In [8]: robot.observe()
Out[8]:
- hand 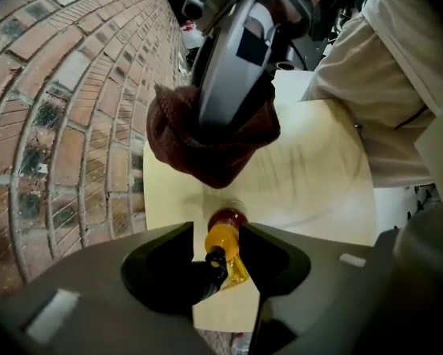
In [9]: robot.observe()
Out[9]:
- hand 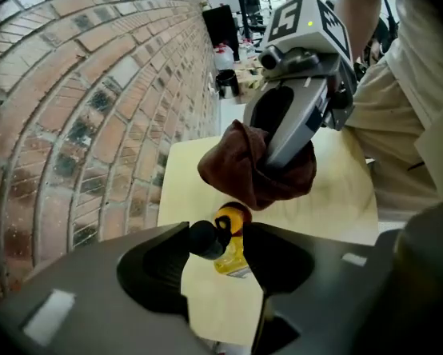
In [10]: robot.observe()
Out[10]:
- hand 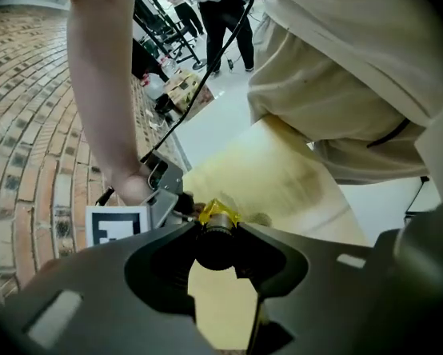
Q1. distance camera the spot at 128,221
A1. 9.4 centimeters.

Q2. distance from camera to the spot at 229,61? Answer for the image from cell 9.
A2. 119.1 centimeters.

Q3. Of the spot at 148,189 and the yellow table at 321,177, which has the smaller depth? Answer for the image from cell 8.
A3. The yellow table at 321,177.

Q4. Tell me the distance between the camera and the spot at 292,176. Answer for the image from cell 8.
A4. 24.3 centimeters.

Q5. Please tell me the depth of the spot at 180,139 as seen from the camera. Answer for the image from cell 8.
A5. 8.6 centimeters.

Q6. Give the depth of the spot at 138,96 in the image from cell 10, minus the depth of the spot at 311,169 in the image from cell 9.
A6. 88.5 centimeters.

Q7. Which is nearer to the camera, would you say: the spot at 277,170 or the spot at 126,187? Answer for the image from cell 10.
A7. The spot at 126,187.

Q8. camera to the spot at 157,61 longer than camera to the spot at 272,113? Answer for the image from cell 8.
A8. Yep.

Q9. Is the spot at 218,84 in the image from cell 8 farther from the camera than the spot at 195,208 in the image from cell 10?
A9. Nope.

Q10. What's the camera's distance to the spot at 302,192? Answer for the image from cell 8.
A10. 23.6 centimeters.

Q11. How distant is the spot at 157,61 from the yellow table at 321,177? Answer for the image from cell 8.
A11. 85.2 centimeters.

